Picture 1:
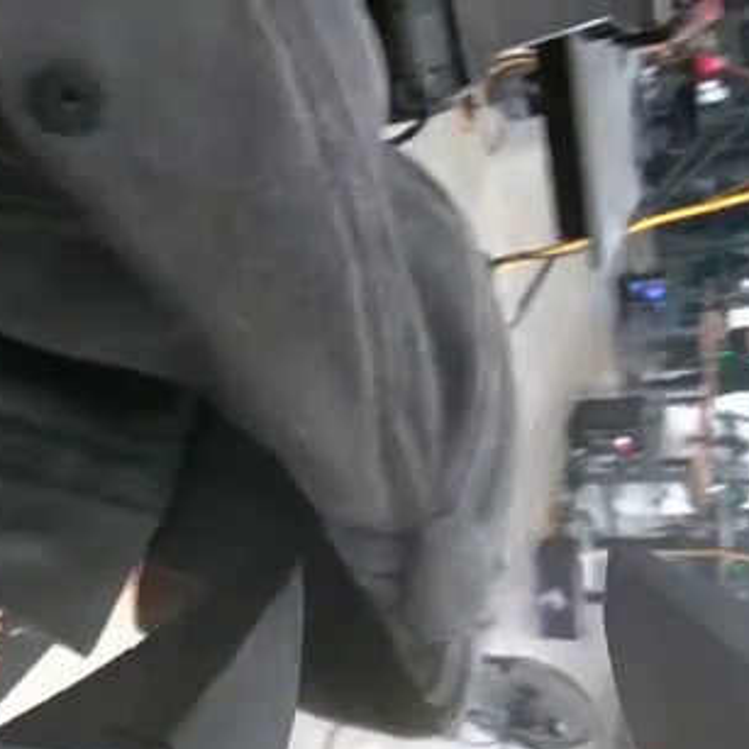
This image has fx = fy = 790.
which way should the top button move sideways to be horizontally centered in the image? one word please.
right

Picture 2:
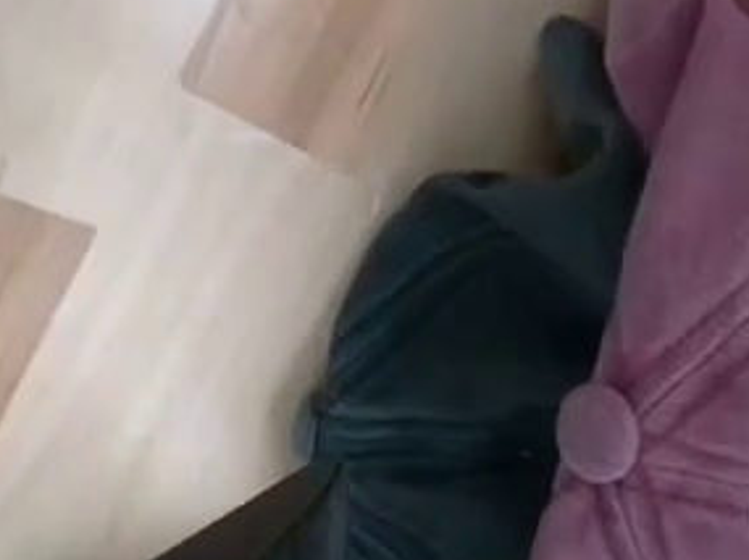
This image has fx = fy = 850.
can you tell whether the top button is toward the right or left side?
right

